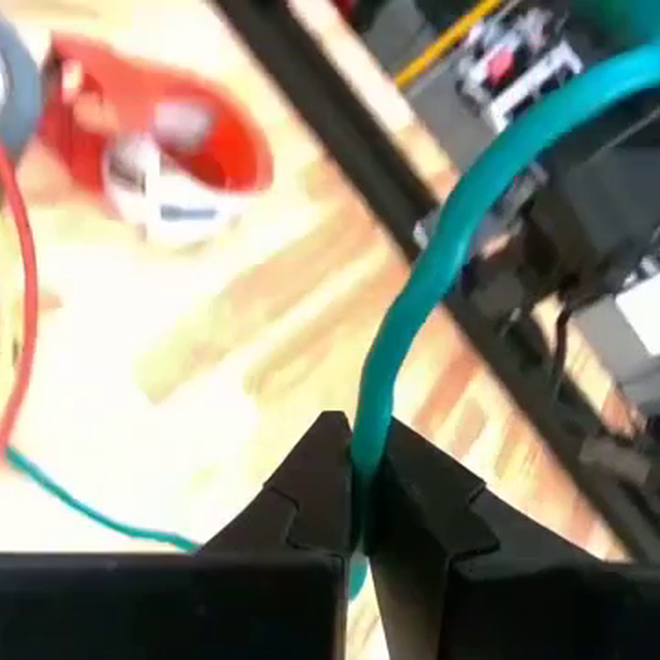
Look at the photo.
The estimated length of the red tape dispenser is 0.126 m.
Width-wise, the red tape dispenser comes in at 0.085 m.
